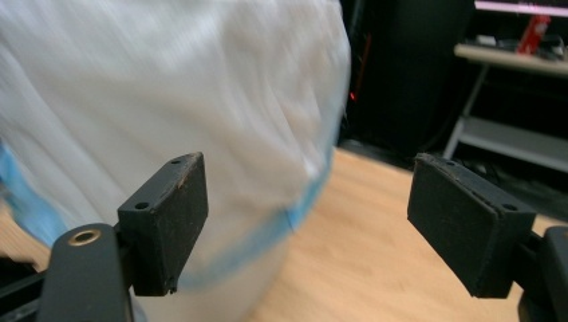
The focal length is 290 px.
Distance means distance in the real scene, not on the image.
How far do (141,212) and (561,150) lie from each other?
1.922 meters

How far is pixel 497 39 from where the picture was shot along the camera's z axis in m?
1.405

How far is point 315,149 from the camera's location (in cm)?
19.7

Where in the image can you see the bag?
(166,87)

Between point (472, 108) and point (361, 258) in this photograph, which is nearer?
point (361, 258)

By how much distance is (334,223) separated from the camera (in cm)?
36.2

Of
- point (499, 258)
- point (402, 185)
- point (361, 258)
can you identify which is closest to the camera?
point (499, 258)

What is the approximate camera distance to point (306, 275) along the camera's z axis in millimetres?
292

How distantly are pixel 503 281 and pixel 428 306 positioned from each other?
0.245 meters

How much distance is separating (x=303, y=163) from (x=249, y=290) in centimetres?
12.1

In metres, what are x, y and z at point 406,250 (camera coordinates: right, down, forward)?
(0.141, 0.102, 0.332)

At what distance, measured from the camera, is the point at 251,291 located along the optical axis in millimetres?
237

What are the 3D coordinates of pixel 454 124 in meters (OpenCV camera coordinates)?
(0.958, -0.204, 1.620)

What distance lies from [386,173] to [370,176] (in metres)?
0.033

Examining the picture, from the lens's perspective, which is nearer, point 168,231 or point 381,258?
point 168,231

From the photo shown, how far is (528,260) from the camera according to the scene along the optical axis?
6.3 cm

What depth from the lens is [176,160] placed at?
0.090 metres

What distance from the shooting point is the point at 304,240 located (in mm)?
333
